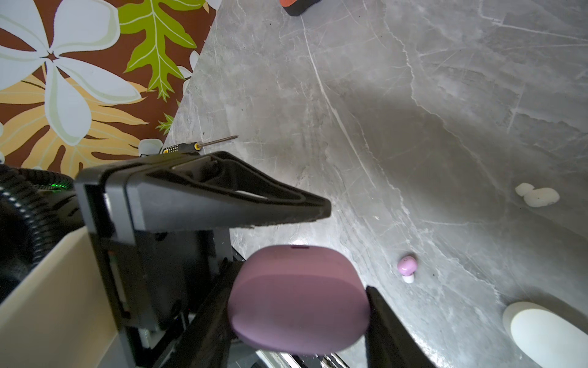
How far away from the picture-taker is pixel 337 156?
0.294 meters

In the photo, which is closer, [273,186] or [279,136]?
[273,186]

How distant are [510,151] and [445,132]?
0.059 m

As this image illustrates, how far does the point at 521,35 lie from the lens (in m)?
0.217

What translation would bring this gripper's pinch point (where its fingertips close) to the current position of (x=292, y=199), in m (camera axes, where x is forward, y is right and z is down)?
(0.011, 0.001, -0.043)

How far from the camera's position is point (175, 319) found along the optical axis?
10.6 cm

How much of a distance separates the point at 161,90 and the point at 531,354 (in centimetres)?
71.0

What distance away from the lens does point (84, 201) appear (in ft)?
0.269

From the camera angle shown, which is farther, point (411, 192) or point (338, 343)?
point (411, 192)

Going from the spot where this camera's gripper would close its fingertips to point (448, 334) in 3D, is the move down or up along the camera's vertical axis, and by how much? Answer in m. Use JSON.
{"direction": "down", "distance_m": 0.098}

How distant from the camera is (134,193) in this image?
8.0 cm

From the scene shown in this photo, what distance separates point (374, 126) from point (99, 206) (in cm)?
27.9

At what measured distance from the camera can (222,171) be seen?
0.121m

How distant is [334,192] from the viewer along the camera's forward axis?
0.291 meters

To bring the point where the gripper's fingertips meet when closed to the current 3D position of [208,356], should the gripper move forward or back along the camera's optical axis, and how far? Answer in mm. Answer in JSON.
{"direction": "back", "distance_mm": 21}

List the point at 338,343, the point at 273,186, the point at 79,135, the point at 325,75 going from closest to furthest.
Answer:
the point at 338,343
the point at 273,186
the point at 325,75
the point at 79,135

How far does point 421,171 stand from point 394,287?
0.431 feet

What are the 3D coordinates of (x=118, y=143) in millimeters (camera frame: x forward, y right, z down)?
(482, -408, -86)

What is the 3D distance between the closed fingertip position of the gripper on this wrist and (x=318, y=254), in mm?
23

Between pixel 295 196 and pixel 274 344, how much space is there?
6.2 centimetres

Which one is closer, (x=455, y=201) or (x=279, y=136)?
(x=455, y=201)

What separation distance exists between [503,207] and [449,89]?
0.436 feet

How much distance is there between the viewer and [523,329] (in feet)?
0.575

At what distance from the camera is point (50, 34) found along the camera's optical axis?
0.341 m

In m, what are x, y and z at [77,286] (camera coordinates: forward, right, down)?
(0.081, -0.085, 0.038)

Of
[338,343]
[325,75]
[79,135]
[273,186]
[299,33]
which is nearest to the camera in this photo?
[338,343]

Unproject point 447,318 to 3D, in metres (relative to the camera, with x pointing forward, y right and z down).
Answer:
(0.219, 0.163, 0.134)
